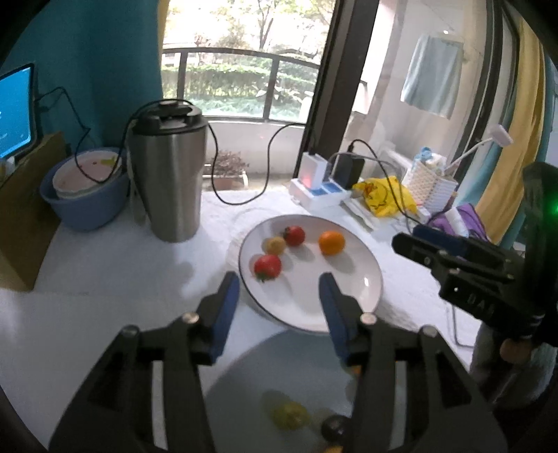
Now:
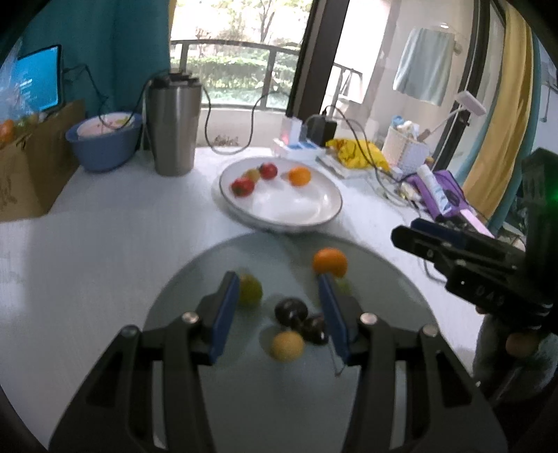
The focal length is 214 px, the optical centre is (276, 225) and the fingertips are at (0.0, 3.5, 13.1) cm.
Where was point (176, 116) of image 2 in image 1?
[173, 172]
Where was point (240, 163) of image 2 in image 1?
[259, 228]
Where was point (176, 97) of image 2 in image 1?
[172, 147]
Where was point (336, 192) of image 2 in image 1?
[373, 264]
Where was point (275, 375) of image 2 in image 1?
out of view
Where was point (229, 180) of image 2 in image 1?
[249, 255]
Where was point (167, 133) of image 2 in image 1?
[162, 193]
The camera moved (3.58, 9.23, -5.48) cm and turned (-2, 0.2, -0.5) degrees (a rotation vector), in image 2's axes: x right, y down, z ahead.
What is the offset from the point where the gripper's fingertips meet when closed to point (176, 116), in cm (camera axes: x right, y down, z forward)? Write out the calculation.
Same point in image 1: (173, 172)
Lens distortion: too large to triangulate
Depth by eye ≈ 25.1 cm
Right of the camera ≈ -14.2 cm
Down from the camera ≈ -15.4 cm
Offset = (right, down, depth) − fingertips = (-14.2, -15.4, 25.1) − (0.0, 3.5, 13.1) = (-14.2, -18.9, 12.0) cm
Between the fingers? no
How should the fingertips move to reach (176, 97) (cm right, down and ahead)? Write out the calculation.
Same point in image 1: (172, 147)
Lens distortion: too large to triangulate
Depth by eye ≈ 23.1 cm
Right of the camera ≈ -13.7 cm
Down from the camera ≈ -17.4 cm
Offset = (right, down, depth) − fingertips = (-13.7, -17.4, 23.1) − (0.0, 3.5, 13.1) = (-13.7, -20.9, 10.0) cm
Between the fingers? no
